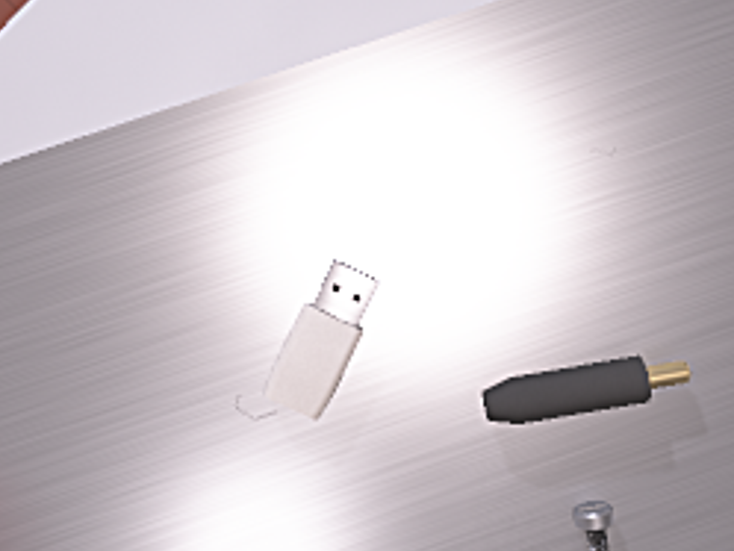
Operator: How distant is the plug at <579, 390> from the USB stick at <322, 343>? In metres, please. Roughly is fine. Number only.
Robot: 0.06
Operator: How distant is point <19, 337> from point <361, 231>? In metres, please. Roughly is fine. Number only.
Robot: 0.08
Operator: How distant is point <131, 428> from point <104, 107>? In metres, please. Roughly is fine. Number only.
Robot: 0.08
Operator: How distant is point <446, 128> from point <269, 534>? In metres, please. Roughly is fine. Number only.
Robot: 0.11
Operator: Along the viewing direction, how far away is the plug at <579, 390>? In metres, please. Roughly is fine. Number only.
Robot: 0.21
